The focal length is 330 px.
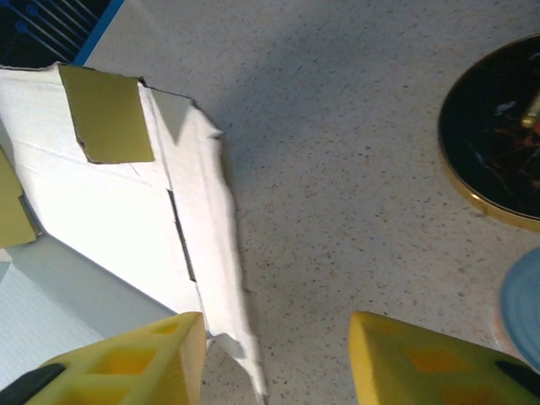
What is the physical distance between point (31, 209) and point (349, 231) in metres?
0.26

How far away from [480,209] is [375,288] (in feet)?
0.32

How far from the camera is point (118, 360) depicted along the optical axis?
2.83 inches

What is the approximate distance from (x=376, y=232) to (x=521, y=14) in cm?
22.7

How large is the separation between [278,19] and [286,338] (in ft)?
1.25

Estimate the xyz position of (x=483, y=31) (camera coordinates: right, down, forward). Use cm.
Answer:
(19.1, -15.7, 29.3)

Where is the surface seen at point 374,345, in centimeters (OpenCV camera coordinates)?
(2.2, 3.0, 7.1)

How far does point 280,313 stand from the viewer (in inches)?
11.35

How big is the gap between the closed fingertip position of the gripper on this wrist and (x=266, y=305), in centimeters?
21.1

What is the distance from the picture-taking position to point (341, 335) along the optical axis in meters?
0.26

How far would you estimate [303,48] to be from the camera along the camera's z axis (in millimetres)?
386

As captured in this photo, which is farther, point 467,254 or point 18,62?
point 18,62

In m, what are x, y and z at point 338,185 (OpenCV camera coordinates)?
(0.062, -0.019, 0.306)

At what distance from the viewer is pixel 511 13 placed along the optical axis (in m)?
0.29

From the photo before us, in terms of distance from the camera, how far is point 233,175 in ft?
1.20

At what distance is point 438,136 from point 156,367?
0.871ft

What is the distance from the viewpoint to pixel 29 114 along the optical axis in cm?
18.1

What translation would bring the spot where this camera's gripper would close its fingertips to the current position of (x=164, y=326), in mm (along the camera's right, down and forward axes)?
(-28, -5, -11)

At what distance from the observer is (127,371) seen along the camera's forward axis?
73mm

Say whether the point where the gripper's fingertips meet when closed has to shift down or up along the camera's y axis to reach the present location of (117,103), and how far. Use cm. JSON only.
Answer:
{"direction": "up", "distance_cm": 6.7}

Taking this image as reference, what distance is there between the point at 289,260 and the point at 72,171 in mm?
187

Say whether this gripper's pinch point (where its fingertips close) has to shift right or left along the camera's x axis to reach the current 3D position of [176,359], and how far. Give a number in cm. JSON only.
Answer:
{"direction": "left", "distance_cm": 2.1}

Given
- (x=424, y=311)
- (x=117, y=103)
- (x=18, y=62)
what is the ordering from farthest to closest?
(x=18, y=62) → (x=424, y=311) → (x=117, y=103)

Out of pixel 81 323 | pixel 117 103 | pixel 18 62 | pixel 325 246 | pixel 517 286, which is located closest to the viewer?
pixel 117 103

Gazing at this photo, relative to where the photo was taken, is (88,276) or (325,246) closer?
(88,276)

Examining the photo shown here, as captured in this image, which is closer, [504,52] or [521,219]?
[521,219]

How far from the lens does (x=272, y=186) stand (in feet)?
1.11
